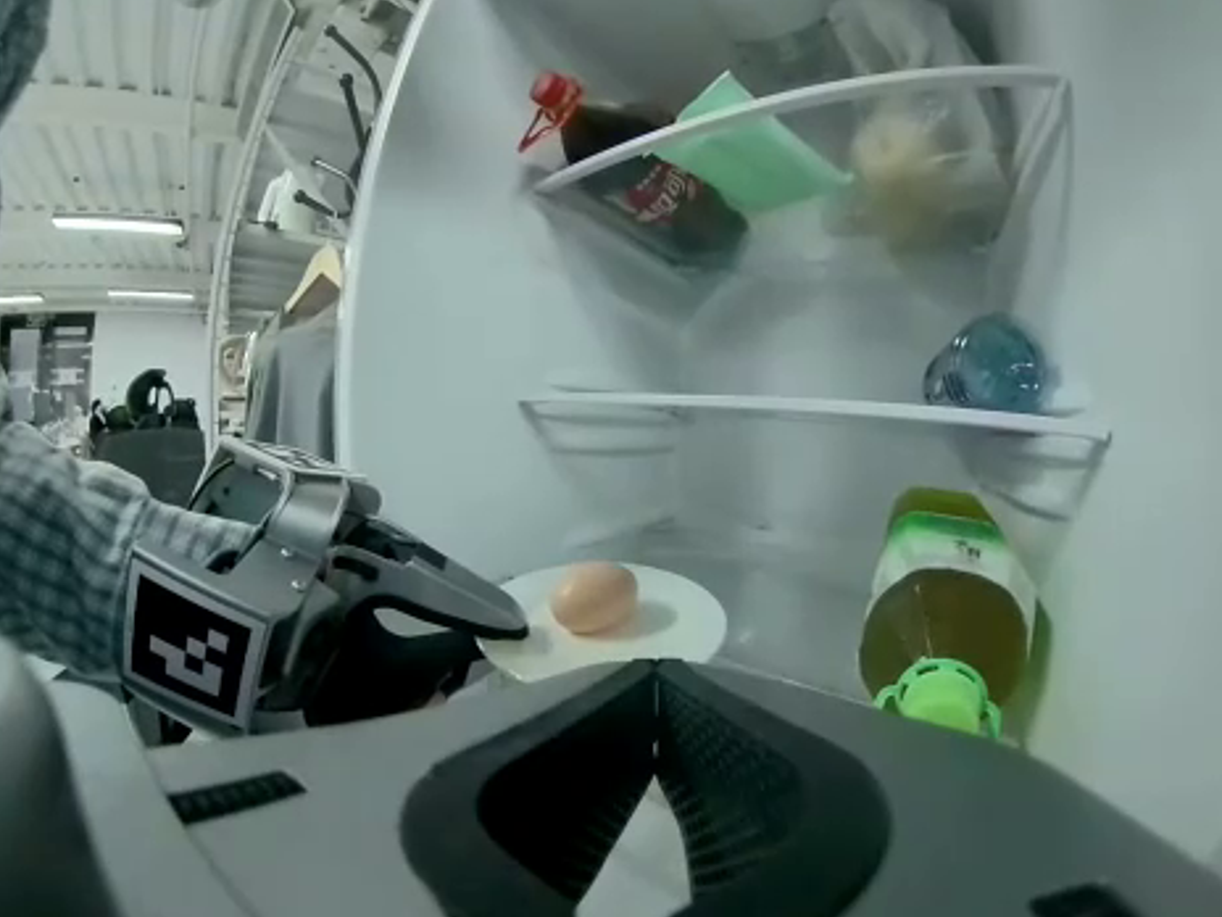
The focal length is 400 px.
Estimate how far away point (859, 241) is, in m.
0.42
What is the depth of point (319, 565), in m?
0.14
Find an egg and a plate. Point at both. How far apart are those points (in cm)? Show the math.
Egg: at (593, 594), depth ≈ 22.2 cm
Plate: at (670, 615), depth ≈ 23.7 cm
Offset across the image ≈ 4.8 cm
Depth offset = 23.7 − 22.2 = 1.5 cm
Straight-line distance = √(offset across the image² + depth offset²) = √(4.8² + 1.5²) = 5.0 cm
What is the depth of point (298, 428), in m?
0.53
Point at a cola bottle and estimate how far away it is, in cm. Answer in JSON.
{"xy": [630, 177], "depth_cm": 31.1}
